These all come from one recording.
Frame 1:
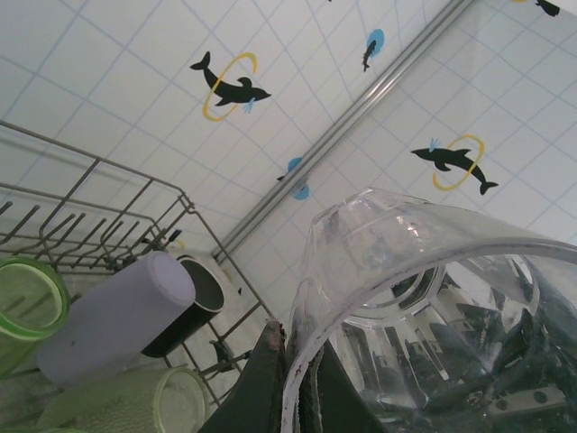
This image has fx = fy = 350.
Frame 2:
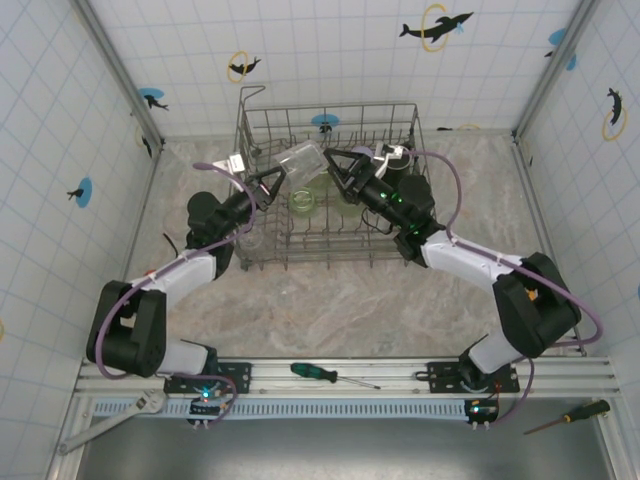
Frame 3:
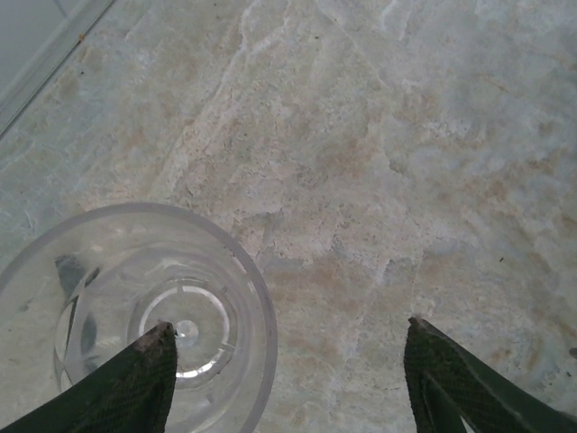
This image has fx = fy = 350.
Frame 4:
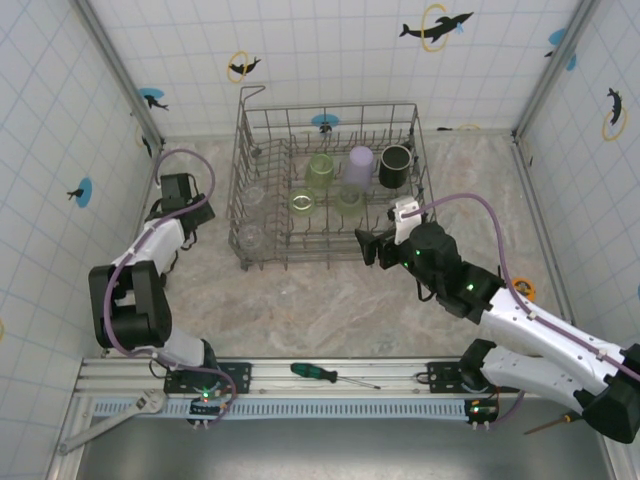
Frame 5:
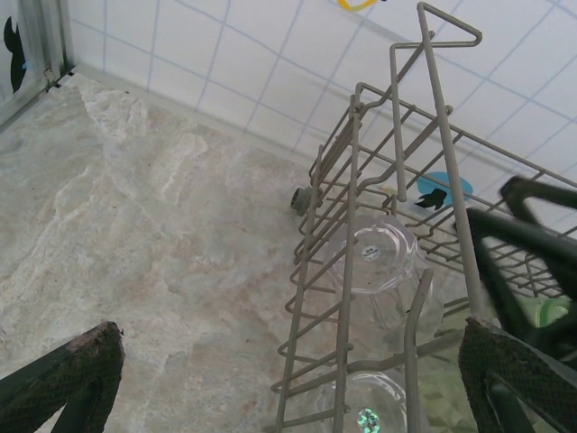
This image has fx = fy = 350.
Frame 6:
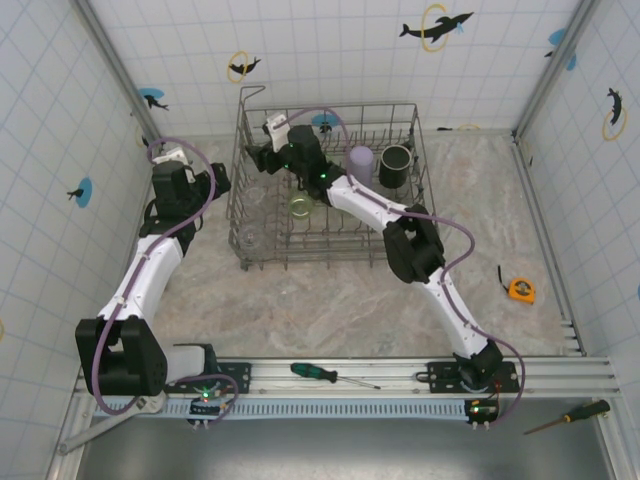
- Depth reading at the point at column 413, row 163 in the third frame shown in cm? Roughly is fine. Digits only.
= 22
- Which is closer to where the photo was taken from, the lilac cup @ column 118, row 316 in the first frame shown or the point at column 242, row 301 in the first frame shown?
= lilac cup @ column 118, row 316 in the first frame shown
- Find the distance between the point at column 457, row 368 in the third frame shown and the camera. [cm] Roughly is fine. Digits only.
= 7
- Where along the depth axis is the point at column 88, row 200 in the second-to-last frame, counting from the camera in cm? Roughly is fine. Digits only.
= 35
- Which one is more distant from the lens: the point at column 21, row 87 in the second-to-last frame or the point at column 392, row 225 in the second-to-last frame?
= point at column 21, row 87 in the second-to-last frame
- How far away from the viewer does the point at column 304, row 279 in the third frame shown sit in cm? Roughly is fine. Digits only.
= 20
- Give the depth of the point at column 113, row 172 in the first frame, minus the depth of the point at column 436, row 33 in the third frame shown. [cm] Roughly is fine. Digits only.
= 30
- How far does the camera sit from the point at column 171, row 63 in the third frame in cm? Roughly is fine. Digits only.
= 22
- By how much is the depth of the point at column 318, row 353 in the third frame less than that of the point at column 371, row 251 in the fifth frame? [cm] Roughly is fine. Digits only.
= 7
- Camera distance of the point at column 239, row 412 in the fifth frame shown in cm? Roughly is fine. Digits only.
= 29
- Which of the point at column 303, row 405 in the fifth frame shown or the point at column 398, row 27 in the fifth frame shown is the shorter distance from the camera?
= point at column 303, row 405 in the fifth frame shown
